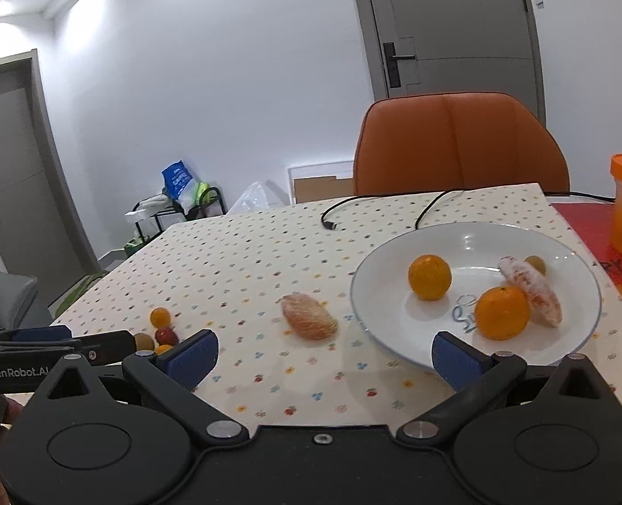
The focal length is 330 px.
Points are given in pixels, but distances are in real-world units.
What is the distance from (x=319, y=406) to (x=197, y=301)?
21.6 centimetres

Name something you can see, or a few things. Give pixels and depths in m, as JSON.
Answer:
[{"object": "plate", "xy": [372, 311], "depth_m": 0.251}, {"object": "peeled segment", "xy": [309, 322], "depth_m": 0.269}]

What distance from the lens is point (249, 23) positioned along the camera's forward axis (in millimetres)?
1474

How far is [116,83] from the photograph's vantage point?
1822 millimetres

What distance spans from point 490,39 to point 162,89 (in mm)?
1878

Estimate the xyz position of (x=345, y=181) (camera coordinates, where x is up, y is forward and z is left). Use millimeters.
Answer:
(366, 1706, -176)

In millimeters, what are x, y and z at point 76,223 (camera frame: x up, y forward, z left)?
(240, 2282, 1942)

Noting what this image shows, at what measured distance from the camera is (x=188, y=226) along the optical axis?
0.630m

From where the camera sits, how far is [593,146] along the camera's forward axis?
882 millimetres

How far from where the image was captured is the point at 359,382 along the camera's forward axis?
0.224m

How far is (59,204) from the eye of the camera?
220.7 cm

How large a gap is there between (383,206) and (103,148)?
243.6 cm

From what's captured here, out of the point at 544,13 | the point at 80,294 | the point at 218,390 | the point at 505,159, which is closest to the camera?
the point at 218,390

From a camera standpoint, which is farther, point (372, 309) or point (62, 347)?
point (372, 309)

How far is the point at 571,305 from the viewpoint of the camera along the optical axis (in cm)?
20.1

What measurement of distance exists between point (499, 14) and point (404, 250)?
1622 millimetres

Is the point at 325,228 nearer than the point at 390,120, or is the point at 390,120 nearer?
the point at 325,228

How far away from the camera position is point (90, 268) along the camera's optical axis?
2.457 metres
